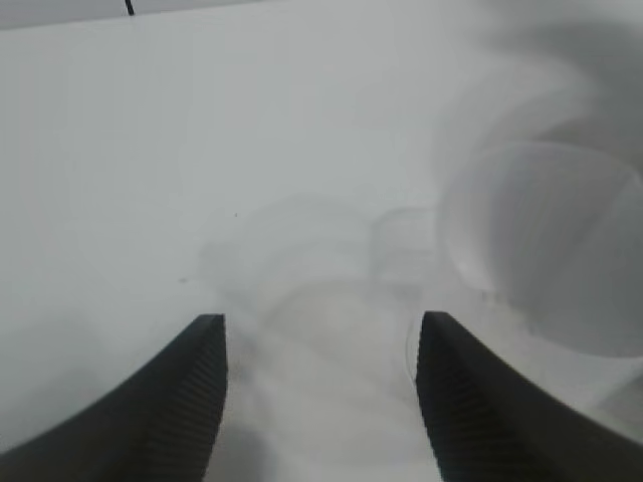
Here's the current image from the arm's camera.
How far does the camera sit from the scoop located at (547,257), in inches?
Around 9.8 inches.
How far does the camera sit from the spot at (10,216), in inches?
Around 9.7 inches.
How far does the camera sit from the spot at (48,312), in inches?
Around 8.6 inches.
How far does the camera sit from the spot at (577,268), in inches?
Around 9.7 inches.
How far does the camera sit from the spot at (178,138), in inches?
Around 11.2 inches.
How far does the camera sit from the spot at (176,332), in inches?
Around 8.5 inches.
